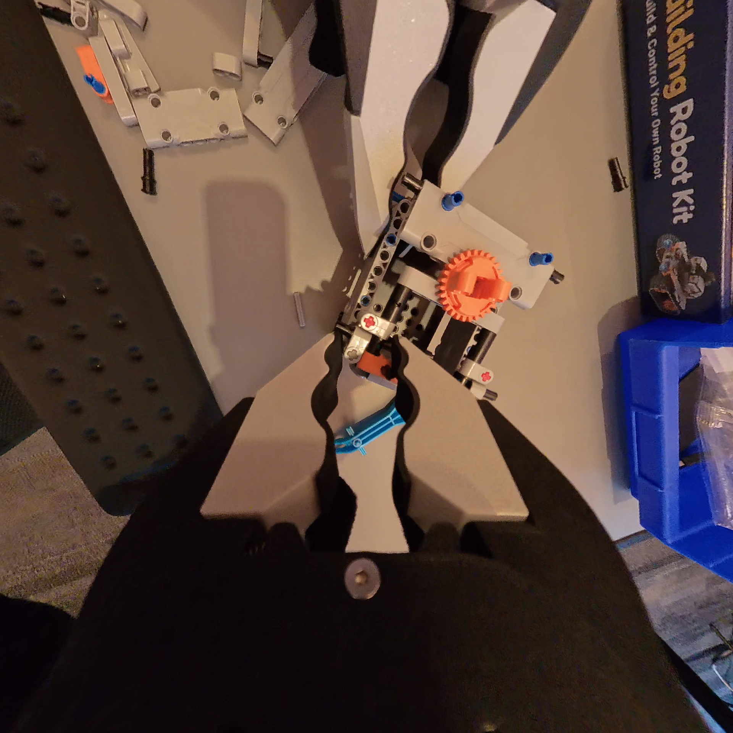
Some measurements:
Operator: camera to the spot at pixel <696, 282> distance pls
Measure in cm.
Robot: 22.2 cm
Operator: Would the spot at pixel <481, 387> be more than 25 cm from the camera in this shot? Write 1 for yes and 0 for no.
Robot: 0
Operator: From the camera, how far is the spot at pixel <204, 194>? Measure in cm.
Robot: 19.4 cm
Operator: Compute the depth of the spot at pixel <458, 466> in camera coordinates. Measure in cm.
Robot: 7.3 cm
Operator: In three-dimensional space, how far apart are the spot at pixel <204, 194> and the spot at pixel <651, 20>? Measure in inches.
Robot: 11.8 in
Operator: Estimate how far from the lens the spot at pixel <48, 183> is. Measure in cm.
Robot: 16.4 cm
